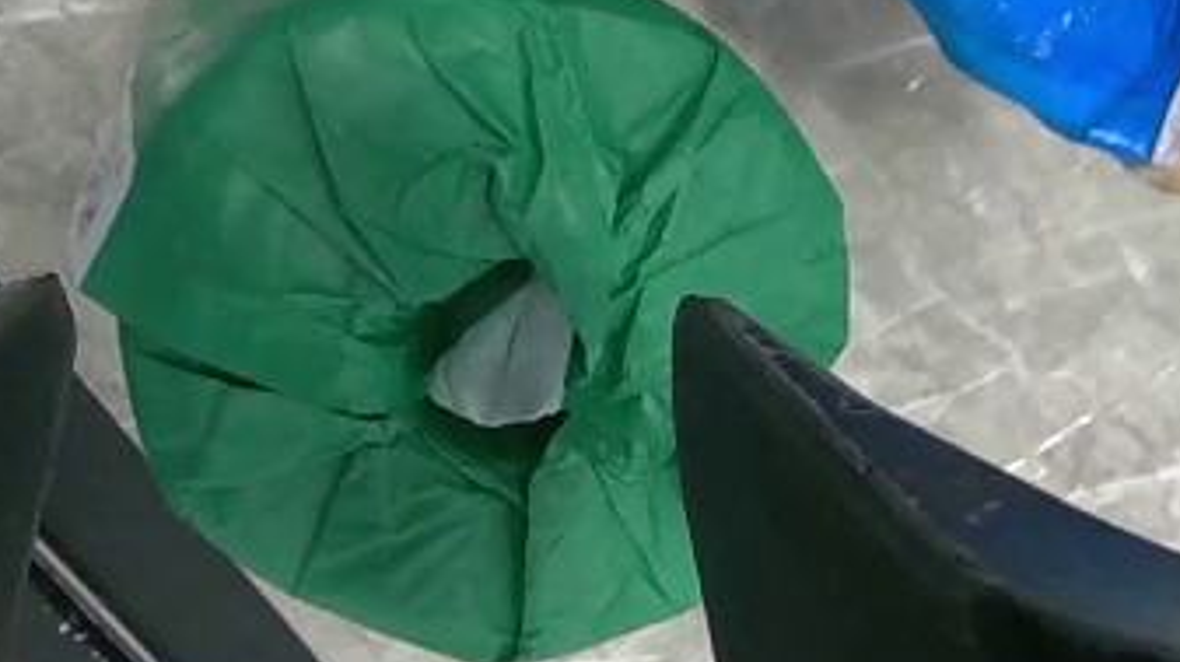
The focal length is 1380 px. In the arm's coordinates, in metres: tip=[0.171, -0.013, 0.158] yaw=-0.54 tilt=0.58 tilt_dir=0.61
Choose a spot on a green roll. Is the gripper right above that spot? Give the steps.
Green roll: pixel (477, 323)
Going straight down, the gripper lands at: (306, 198)
Offset right in the picture ~ 0.024 m
Offset up in the picture ~ -0.023 m
Picture right, in the arm's axes = (cos(yaw), sin(yaw)) = (cos(-0.54), sin(-0.54)) = (0.858, -0.514)
Picture up, in the arm's axes = (-sin(yaw), cos(yaw)) = (0.514, 0.858)
Move = offset right * picture right + offset up * picture up = 0.024 * (0.858, -0.514) + (-0.023) * (0.514, 0.858) = (0.009, -0.032) m
Target = tip + move = (0.171, -0.013) + (0.009, -0.032) = (0.180, -0.045) m
Length of the move = sqrt(0.009**2 + (-0.032)**2) = 0.033 m
Lined up (within 0.02 m)? 0.033 >= 0.02, so no
